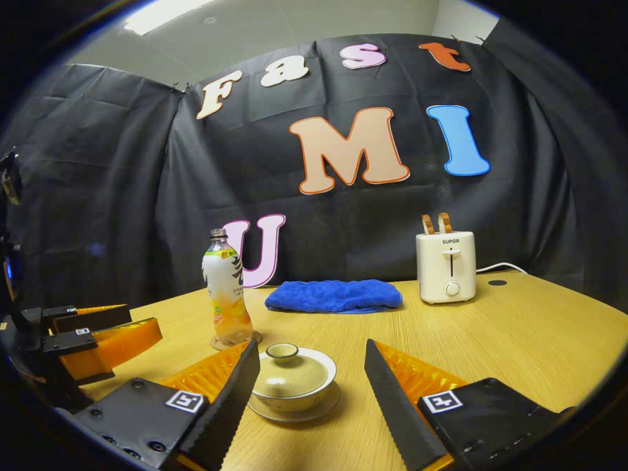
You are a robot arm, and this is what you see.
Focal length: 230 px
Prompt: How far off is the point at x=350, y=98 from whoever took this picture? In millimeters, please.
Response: The range from the camera to the point at x=350, y=98 is 735 millimeters.

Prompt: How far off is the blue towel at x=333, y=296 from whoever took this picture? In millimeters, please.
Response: The range from the camera to the blue towel at x=333, y=296 is 532 millimeters.

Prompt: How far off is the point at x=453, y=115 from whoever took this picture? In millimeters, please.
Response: The range from the camera to the point at x=453, y=115 is 576 millimeters.

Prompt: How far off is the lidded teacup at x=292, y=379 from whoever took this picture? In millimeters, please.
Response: The range from the camera to the lidded teacup at x=292, y=379 is 151 millimeters.

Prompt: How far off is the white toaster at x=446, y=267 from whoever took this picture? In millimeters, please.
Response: The range from the camera to the white toaster at x=446, y=267 is 409 millimeters.

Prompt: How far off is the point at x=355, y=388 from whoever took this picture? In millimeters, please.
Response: The range from the camera to the point at x=355, y=388 is 194 millimeters.

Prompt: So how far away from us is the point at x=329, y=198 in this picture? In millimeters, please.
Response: The z-distance from the camera to the point at x=329, y=198 is 788 millimeters.

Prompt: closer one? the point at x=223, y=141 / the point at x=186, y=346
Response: Looking at the point at x=223, y=141 and the point at x=186, y=346, what sits nearer the lens is the point at x=186, y=346.

